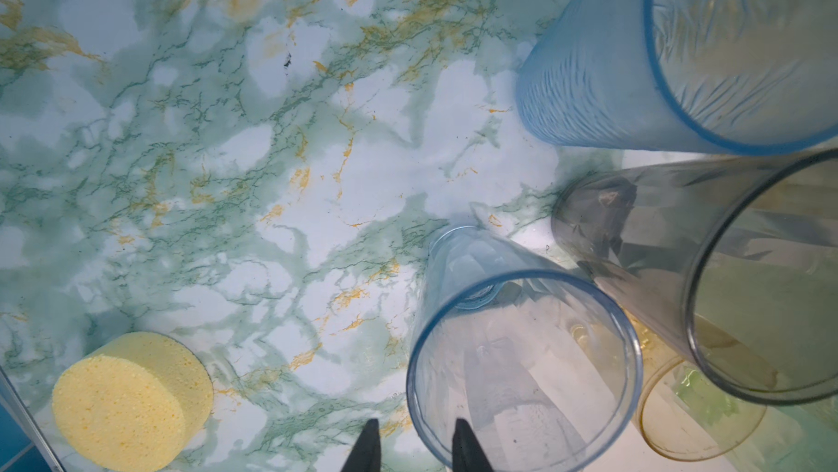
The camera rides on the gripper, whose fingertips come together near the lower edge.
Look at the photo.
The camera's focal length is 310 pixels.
The Euclidean distance from the gripper fingertips to the yellow sponge is 26.1 centimeters.
